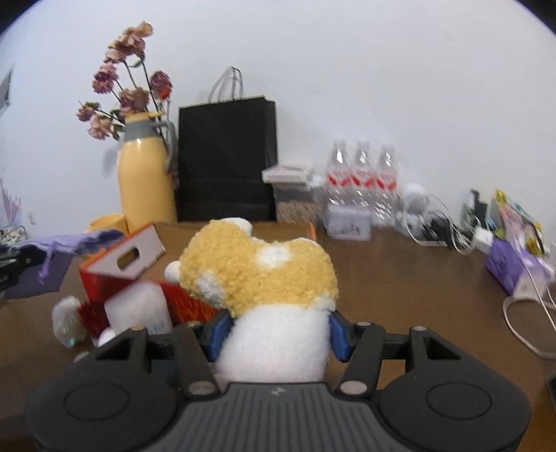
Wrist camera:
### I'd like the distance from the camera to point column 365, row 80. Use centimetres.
54.3 cm

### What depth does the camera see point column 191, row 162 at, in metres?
0.631 m

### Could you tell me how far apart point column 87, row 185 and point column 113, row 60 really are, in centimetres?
64.0 cm

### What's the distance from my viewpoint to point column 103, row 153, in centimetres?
79.7 cm

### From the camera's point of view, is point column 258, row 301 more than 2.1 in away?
yep

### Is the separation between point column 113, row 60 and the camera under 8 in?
nope

